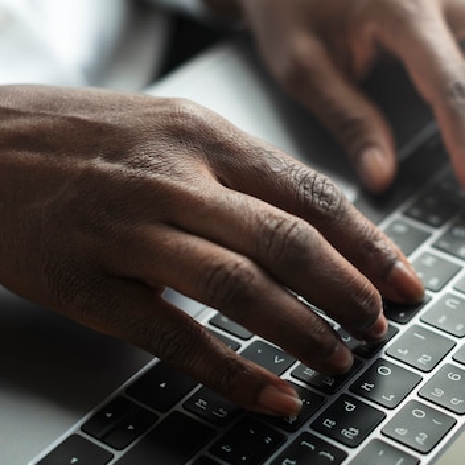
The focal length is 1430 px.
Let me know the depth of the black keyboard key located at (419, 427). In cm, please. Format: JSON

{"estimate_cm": 40.4}

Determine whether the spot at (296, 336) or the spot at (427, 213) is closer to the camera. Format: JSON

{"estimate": "spot at (296, 336)"}

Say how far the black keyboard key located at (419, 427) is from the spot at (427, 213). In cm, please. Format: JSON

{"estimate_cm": 11.3}

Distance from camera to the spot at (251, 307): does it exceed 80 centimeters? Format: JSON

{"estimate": false}

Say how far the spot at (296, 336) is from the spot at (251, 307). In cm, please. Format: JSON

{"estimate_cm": 1.5}

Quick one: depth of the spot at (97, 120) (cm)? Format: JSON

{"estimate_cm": 44.7}

